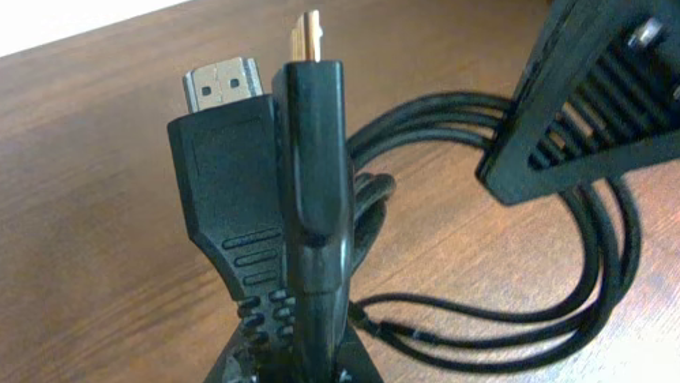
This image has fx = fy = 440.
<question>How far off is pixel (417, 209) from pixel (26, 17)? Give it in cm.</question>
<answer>It's about 50.3 cm.</answer>
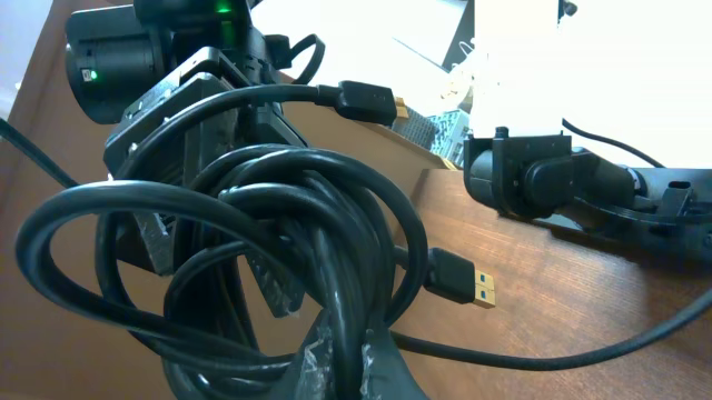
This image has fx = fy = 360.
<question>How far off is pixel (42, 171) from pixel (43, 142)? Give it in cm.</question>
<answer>It's about 5.7 cm.</answer>
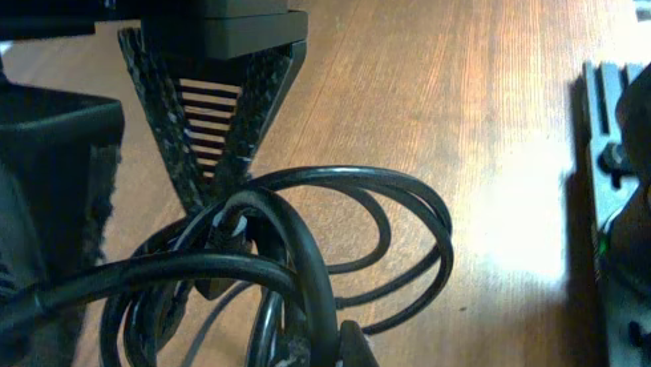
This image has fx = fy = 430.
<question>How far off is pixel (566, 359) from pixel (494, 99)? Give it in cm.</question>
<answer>It's about 24.0 cm.</answer>
